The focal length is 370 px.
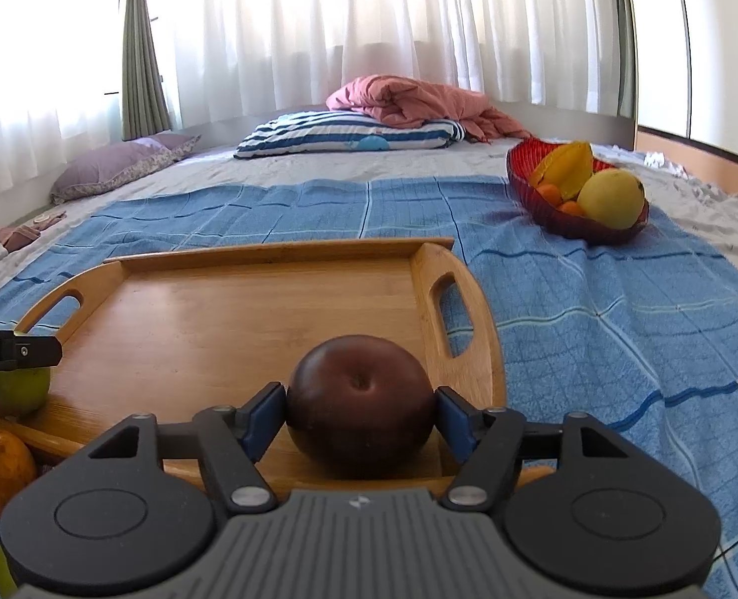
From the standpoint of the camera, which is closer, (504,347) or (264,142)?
(504,347)

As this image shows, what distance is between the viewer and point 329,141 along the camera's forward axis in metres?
1.021

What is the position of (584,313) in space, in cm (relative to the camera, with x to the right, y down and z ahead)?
(16.0, 1.0, 24.4)

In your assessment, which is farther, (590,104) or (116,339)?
(590,104)

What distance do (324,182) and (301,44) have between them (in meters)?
1.205

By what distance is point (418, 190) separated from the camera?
53.4cm

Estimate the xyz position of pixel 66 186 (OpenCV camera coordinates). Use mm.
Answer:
(-1119, -424, 992)

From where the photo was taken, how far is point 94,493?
4.6 cm

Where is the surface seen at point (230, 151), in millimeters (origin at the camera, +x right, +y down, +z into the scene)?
(-573, -619, 1389)

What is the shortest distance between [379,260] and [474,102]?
1173 mm

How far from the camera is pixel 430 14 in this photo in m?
1.237

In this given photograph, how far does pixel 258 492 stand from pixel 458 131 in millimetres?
1157

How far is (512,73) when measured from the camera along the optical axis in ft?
4.317

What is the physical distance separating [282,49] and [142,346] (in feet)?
5.193

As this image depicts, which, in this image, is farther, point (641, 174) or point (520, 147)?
point (641, 174)

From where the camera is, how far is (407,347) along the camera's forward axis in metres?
0.226

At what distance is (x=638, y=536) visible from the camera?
1.48 inches

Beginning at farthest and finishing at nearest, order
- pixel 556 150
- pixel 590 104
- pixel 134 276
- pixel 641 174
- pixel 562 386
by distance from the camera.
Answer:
pixel 590 104 → pixel 641 174 → pixel 556 150 → pixel 134 276 → pixel 562 386

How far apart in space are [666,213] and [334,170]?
2.222 ft

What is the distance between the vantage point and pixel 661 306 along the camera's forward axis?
0.254m

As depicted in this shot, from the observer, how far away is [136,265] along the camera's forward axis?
343 mm

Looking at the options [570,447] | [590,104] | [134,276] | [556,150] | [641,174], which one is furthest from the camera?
[590,104]

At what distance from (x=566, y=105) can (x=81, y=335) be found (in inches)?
72.01
